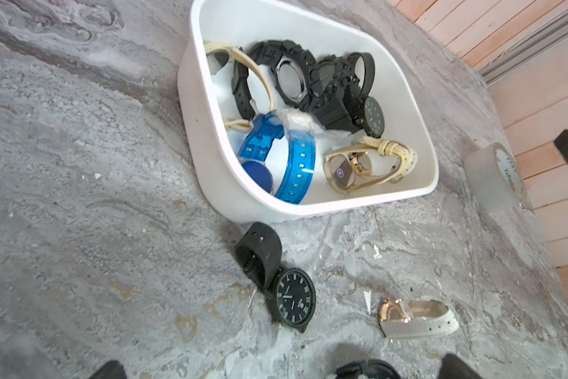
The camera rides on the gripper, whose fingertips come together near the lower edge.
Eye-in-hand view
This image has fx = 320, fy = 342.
Prompt: By how much should the gripper move forward to bring its tips level with the loose black dial watch at <293, 296>?
(A) 4.5 in
(B) 2.7 in
Response: A

